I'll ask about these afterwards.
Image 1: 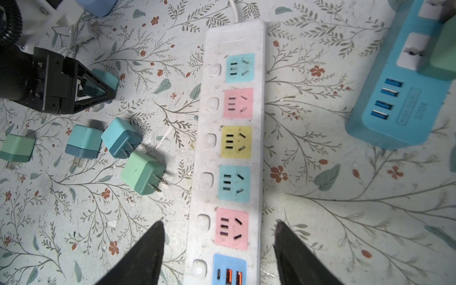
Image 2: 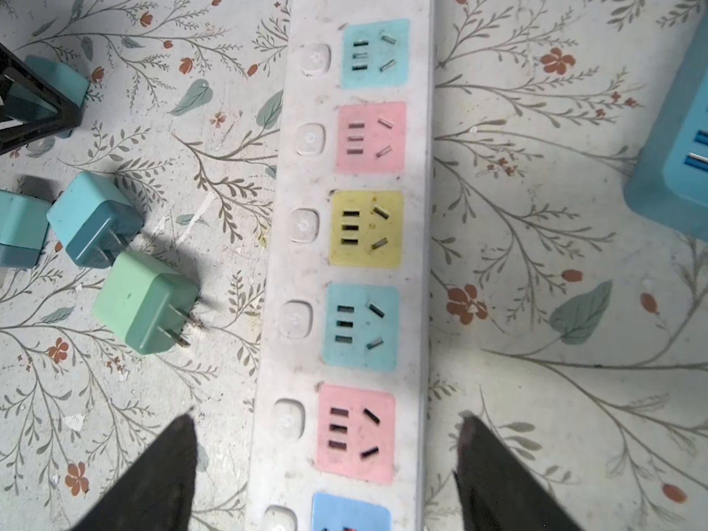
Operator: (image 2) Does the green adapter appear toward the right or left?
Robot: left
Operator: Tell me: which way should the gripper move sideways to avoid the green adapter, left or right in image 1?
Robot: right
